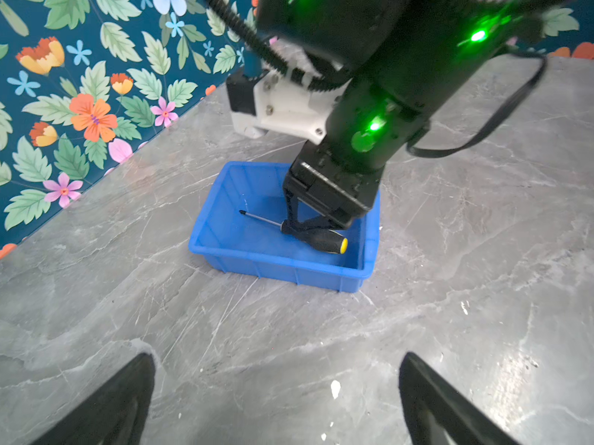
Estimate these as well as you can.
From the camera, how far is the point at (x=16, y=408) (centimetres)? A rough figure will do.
26 cm

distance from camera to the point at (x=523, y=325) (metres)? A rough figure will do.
0.25 m

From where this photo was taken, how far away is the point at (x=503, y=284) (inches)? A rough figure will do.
11 in

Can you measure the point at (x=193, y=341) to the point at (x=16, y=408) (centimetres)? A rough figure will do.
21 cm

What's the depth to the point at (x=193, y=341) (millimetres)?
275 mm

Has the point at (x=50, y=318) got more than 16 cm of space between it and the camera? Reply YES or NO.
YES

